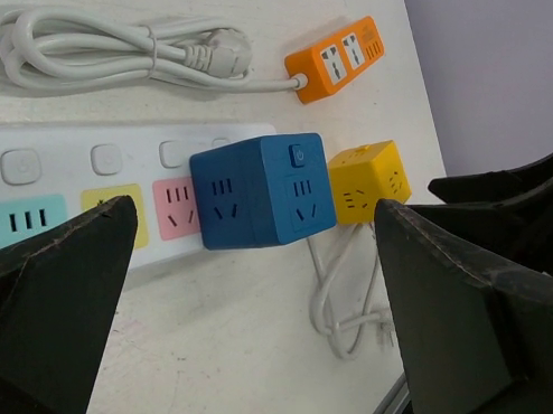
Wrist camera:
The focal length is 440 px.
width across the blue cube plug: 6 centimetres
sensor-to-white power strip distance: 21 centimetres
approx. length of the blue cube plug: 8 centimetres
